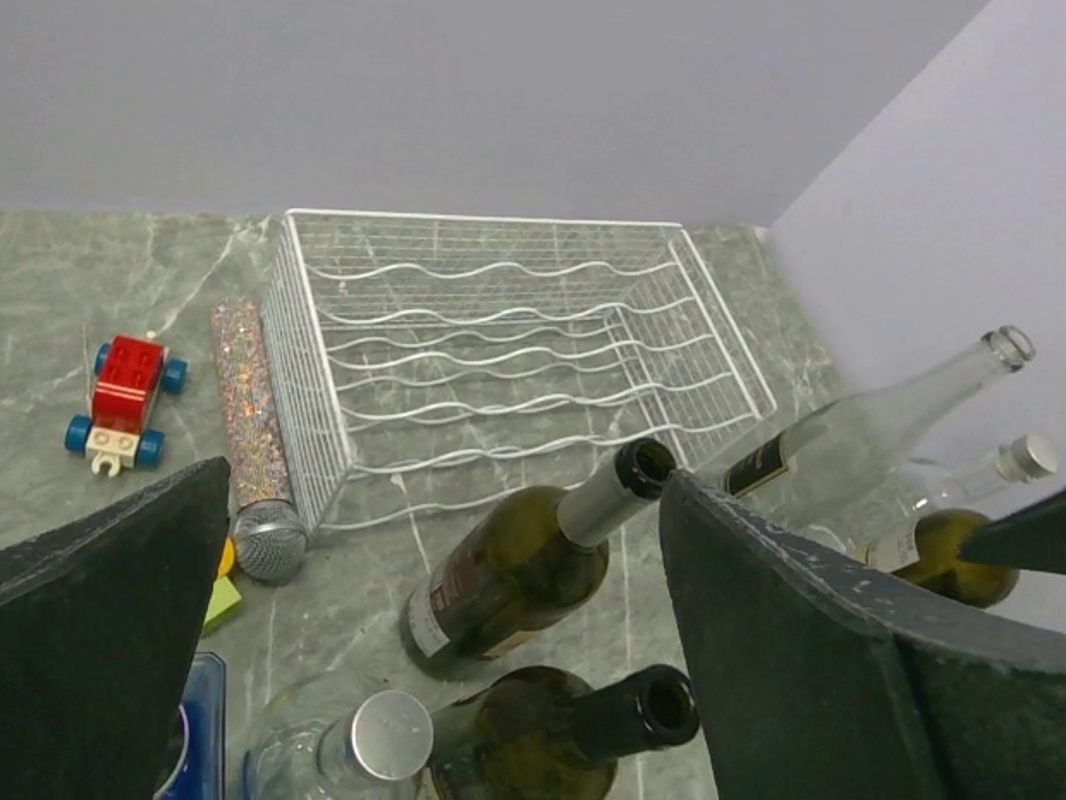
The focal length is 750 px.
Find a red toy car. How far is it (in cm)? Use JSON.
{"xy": [138, 370], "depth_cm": 51.1}
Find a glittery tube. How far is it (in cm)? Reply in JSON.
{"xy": [253, 437], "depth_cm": 54.4}
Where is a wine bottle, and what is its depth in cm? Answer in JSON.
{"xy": [831, 456], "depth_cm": 61.9}
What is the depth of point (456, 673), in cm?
52.0
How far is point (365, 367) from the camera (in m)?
0.662
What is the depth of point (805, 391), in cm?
87.5
